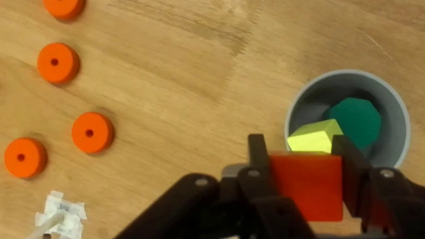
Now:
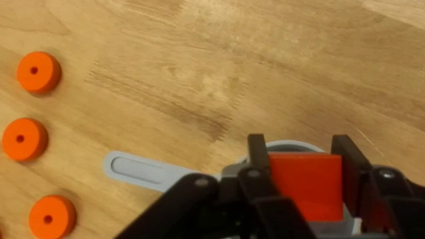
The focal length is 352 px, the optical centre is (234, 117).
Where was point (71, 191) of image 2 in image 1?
[106, 108]
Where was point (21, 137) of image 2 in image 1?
[55, 61]
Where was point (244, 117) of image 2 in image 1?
[263, 30]
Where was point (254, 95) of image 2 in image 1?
[272, 10]
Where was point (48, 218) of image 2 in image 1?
[90, 132]
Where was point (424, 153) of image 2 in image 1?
out of view
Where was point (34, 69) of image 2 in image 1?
out of view
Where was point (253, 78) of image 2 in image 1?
out of view
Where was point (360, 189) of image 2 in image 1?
on the gripper
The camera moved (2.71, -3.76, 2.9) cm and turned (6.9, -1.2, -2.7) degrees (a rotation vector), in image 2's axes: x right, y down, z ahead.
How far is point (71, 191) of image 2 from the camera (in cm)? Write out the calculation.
Match in image 1: (106, 108)
Lens distortion: small
Without the rotation = (106, 108) rotated by (-6.9, 1.2, 2.7) degrees = (113, 145)
Disparity in y = 145 - 191 = -46 px
Pixels from centre = 145 - 117 = 28 px
Depth = (focal length × move down - pixels from centre × move ahead) / disparity = (352 × (-3.76) - 28 × 2.9) / (-46) = (-1323.52 - 81.2) / (-46) = -1404.72 / (-46) = 30.5 cm
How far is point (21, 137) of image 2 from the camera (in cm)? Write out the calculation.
Match in image 1: (55, 61)
Lens distortion: small
Without the rotation = (55, 61) rotated by (-6.9, 1.2, 2.7) degrees = (68, 96)
Disparity in x = 68 - 21 = 47 px
Pixels from centre = 68 - 234 = -166 px
Depth = (focal length × move right - pixels from centre × move ahead) / disparity = (352 × 2.71 - (-166) × 2.9) / 47 = (953.92 - (-481.4)) / 47 = 1435.32 / 47 = 30.5 cm
